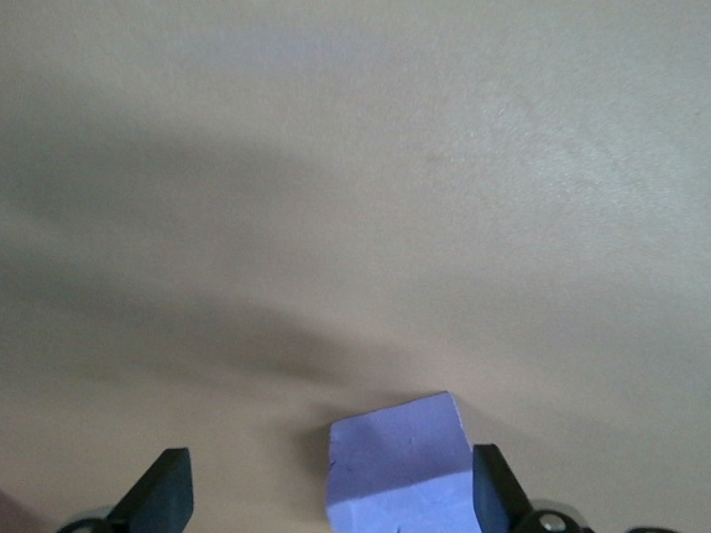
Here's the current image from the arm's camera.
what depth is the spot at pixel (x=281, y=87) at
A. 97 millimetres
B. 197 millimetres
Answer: B.
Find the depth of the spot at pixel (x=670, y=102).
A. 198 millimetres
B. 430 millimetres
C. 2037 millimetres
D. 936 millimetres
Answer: A.
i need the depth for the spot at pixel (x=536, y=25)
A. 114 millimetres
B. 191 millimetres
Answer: B.
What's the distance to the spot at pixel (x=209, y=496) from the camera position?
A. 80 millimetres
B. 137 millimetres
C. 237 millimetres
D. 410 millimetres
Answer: C.
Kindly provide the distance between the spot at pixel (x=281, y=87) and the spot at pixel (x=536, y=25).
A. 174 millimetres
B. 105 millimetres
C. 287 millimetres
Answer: B.
